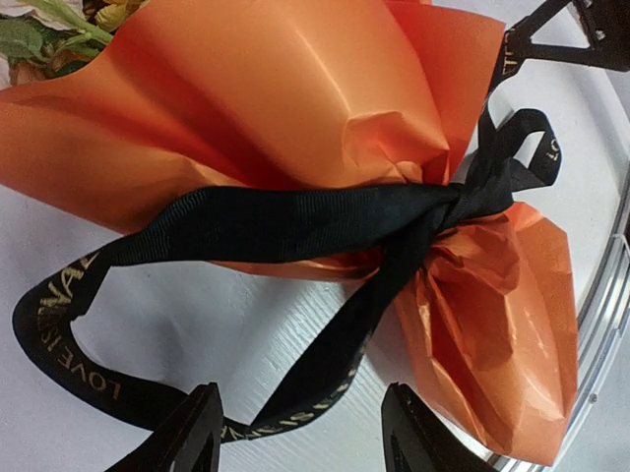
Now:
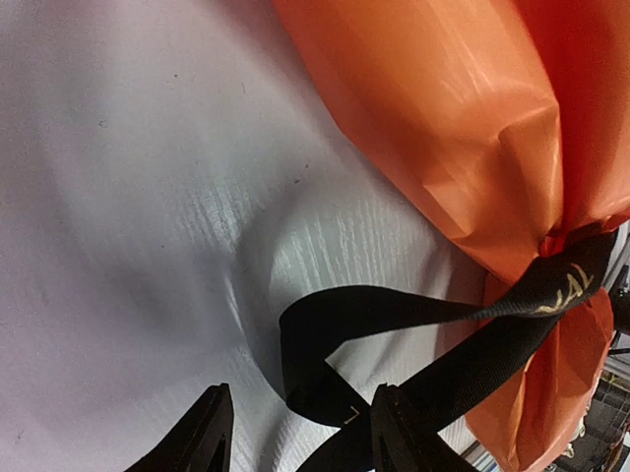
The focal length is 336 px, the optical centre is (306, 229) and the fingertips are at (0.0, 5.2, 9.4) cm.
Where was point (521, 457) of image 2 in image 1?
[496, 437]
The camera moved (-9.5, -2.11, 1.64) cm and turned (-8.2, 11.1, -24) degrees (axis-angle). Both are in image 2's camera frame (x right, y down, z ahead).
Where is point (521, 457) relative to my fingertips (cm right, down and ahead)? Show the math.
Same point in image 1: (496, 437)
Lens distortion: too large to triangulate
Depth by eye ≈ 12.5 cm
Right of the camera ≈ 11.5 cm
Down from the camera ≈ 12.2 cm
From the fingertips = (right, down, depth) − fingertips = (11.5, 12.2, 12.5) − (0.0, 5.2, 9.4) = (11.5, 7.0, 3.1) cm
Between the fingers? no
